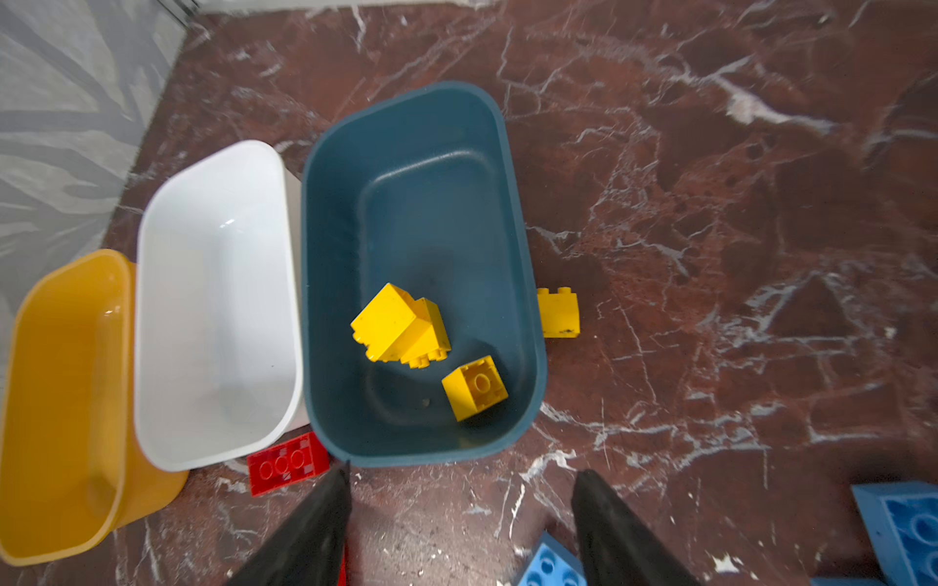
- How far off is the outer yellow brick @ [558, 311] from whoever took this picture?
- approximately 22.6 cm
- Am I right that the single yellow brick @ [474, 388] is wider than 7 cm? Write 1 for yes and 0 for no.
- 0
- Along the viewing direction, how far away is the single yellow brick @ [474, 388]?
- approximately 23.7 cm
